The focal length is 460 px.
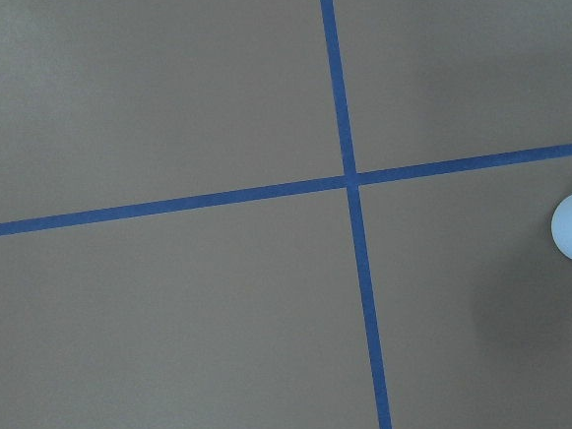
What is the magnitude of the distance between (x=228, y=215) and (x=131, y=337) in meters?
0.131

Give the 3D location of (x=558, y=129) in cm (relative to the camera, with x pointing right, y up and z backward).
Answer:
(22.3, 7.0, -37.1)

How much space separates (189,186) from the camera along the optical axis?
381mm

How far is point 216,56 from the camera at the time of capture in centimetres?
38.2

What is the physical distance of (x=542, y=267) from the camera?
1.213ft

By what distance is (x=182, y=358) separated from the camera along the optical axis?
38.0 cm

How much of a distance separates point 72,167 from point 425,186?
0.293 metres

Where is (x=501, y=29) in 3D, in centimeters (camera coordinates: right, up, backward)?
(17.6, 15.2, -37.4)

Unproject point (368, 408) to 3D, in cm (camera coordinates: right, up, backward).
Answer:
(6.8, -16.1, -37.3)

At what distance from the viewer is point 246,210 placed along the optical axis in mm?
379

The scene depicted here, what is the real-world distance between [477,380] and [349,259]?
14.5 centimetres

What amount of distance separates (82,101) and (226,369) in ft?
0.833

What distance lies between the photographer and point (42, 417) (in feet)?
1.259

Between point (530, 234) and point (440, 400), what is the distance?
0.155 m

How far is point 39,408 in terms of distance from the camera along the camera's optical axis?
38.4 cm

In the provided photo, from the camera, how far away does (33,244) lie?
385 millimetres

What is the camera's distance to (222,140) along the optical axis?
0.380 meters

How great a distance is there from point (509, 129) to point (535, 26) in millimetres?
87
